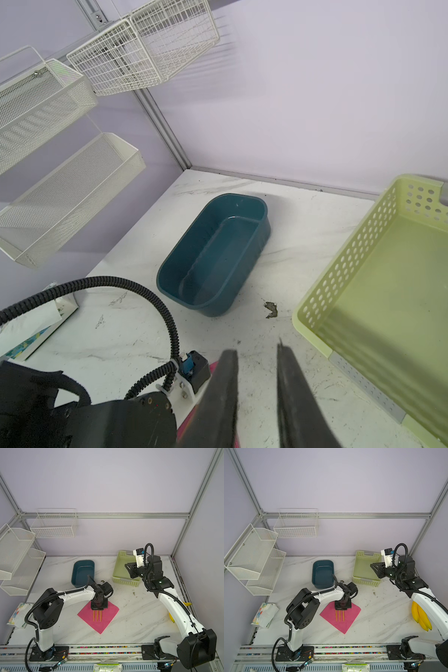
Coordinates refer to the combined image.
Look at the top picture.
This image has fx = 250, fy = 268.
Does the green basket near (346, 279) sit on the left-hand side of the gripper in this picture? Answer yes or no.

No

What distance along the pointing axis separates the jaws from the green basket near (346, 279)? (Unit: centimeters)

I'd say 25.0 centimeters.

